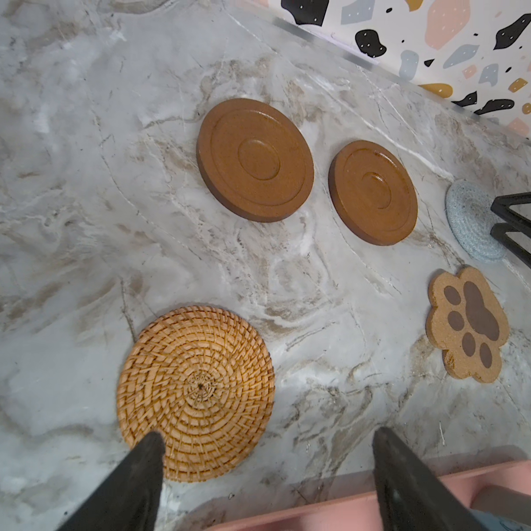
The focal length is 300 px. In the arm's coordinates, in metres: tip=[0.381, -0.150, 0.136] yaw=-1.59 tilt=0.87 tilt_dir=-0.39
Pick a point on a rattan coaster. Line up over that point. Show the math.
Rattan coaster: pixel (196, 390)
Going straight down, the gripper lands at: (196, 412)
Gap right in the image ≈ -0.001 m
Gap up in the image ≈ 0.013 m
Image right, in the arm's axes = (cos(yaw), sin(yaw)) = (cos(-1.59), sin(-1.59)) = (-0.019, -1.000)
Image up, in the arm's axes = (-sin(yaw), cos(yaw)) = (1.000, -0.019)
Move = gap right × image right + gap up × image up = -0.001 × (-0.019, -1.000) + 0.013 × (1.000, -0.019) = (0.013, 0.001) m
Goal = tip + move = (0.381, -0.150) + (0.013, 0.001) = (0.394, -0.149) m
Length of the move = √(0.013² + 0.001²) = 0.013 m
Lined up before the move (within 0.02 m)? 0.013 < 0.02, so yes
